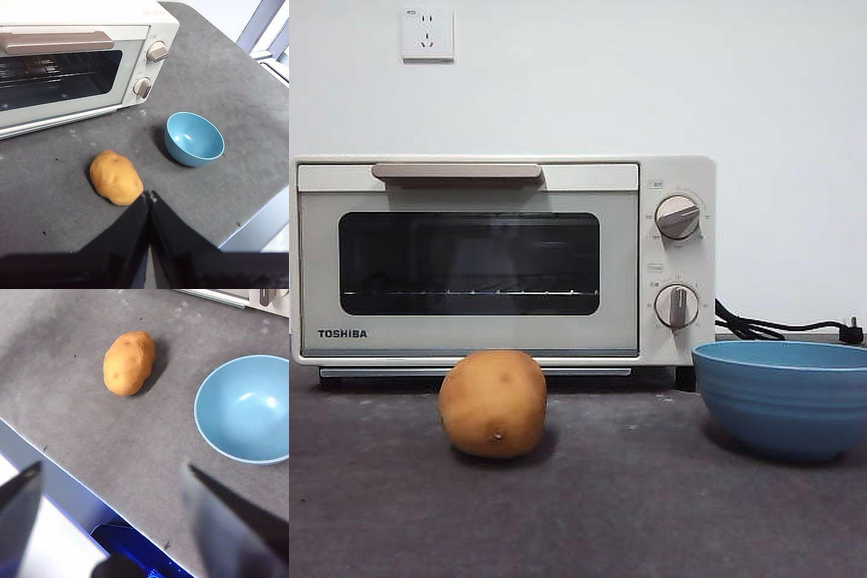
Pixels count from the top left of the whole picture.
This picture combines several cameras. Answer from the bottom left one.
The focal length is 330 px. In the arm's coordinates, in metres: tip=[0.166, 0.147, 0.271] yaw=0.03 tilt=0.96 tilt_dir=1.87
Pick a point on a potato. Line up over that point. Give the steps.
Potato: pixel (129, 363)
Where the gripper would land: (199, 553)
Gap right in the image ≈ -0.053 m
Gap up in the image ≈ 0.220 m
Image right, in the arm's axes = (cos(yaw), sin(yaw)) = (cos(0.03), sin(0.03)) = (1.000, 0.030)
Image up, in the arm's axes = (-sin(yaw), cos(yaw)) = (-0.030, 1.000)
Move = gap right · image right + gap up · image up = -0.053 · (1.000, 0.030) + 0.220 · (-0.030, 1.000) = (-0.060, 0.218) m
Goal = tip + move = (0.166, 0.147) + (-0.060, 0.218) = (0.106, 0.365) m
Length of the move = √((-0.060)² + 0.218²) = 0.226 m
Lined up already (within 0.02 m)? 0.226 ≥ 0.02, so no
